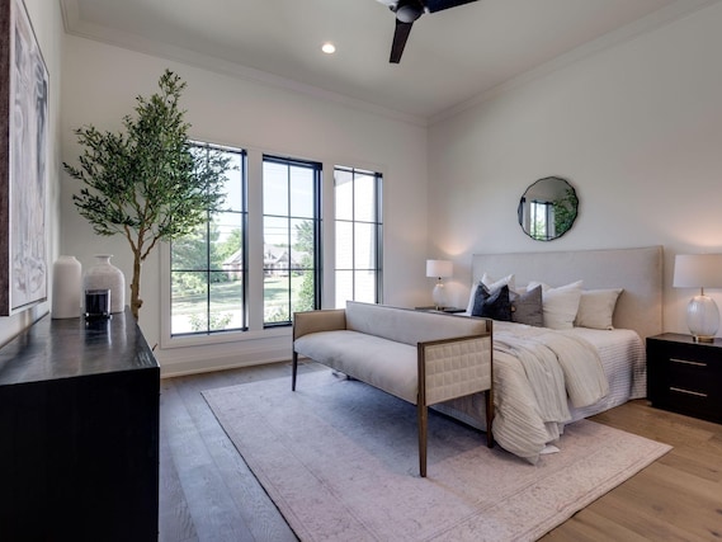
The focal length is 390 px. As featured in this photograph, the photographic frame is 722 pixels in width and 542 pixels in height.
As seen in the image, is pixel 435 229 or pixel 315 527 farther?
pixel 435 229

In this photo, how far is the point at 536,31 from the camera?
3607 millimetres

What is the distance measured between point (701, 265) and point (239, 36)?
4369 millimetres

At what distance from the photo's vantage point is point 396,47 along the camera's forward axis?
10.4 ft

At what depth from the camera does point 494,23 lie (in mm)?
3490

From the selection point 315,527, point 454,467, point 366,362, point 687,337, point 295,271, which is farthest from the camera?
point 295,271

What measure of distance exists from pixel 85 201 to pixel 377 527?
3528 millimetres

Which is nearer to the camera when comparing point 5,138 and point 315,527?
point 5,138

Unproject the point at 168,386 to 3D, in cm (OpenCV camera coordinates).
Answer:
(-180, 108, 370)

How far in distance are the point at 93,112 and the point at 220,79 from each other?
1.27m

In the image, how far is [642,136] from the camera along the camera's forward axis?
3.48 meters

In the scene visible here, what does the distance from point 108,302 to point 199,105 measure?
276 centimetres

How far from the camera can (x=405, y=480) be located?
203 centimetres

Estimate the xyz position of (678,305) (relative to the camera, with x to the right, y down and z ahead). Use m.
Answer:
(2.72, 0.29, 3.24)

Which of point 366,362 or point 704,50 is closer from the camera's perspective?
point 366,362

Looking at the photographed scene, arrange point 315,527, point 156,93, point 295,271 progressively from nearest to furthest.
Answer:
1. point 315,527
2. point 156,93
3. point 295,271

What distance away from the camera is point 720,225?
3027 millimetres

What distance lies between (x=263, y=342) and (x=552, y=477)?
3307 mm

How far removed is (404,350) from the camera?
8.83 feet

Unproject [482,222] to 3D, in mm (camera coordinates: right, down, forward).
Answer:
(1586, -625, 4998)

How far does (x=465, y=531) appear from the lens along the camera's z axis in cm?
163

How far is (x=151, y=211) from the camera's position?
3.27 metres

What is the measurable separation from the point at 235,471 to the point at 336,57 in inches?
153
